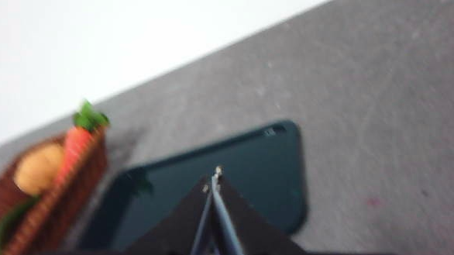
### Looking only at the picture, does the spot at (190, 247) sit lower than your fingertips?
Yes

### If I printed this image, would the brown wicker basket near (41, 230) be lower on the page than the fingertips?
Yes

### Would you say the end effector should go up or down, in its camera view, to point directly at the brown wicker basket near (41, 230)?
Down

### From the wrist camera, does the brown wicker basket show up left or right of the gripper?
Left

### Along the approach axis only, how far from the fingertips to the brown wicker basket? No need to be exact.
205 mm

